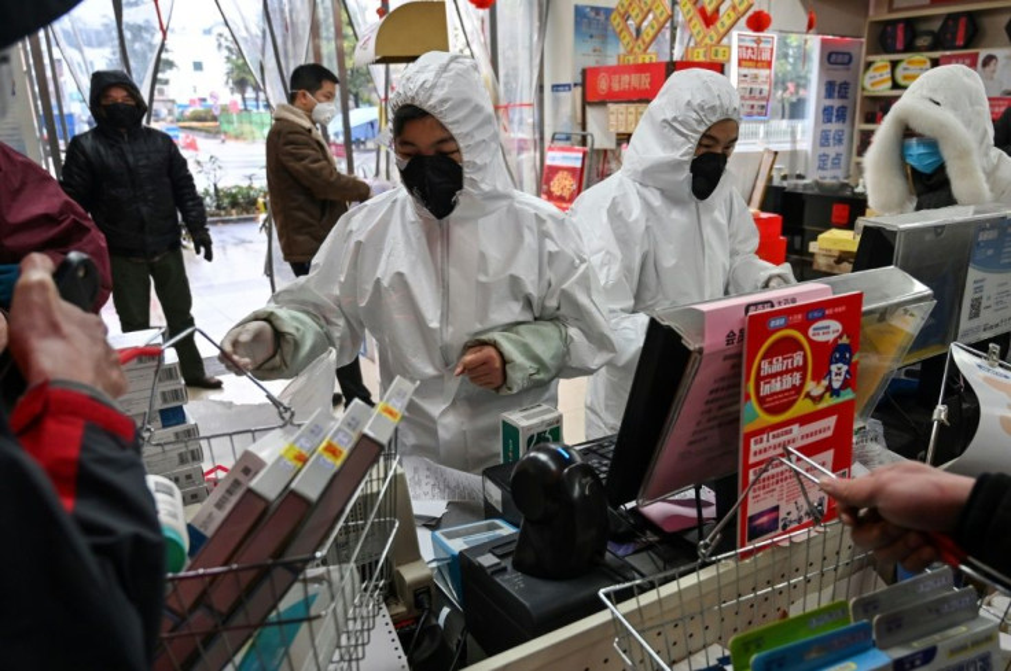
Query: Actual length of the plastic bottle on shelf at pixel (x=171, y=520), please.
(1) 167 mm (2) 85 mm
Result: 2
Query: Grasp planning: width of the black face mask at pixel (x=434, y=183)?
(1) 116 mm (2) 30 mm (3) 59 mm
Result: 1
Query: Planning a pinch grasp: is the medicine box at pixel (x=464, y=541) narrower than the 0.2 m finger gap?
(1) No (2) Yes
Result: 2
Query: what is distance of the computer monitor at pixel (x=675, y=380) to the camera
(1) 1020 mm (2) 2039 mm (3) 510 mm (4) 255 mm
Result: 1
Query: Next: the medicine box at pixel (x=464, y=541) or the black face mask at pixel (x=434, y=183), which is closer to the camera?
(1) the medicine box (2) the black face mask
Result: 1
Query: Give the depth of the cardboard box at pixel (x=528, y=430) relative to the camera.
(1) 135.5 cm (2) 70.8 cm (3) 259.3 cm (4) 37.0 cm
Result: 1
